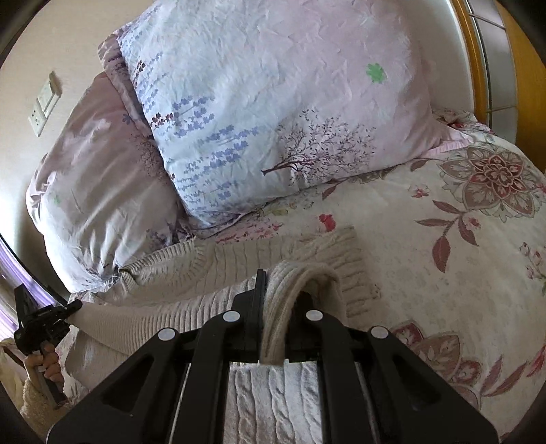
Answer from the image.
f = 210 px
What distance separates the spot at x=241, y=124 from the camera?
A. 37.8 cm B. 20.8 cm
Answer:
B
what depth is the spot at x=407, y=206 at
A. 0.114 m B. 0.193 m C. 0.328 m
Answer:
B
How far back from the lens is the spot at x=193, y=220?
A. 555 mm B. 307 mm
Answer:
B
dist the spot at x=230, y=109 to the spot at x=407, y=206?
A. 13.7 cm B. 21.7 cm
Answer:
B
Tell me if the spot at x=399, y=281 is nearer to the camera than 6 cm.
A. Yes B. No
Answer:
B
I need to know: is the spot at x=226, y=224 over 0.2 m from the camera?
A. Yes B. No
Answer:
A
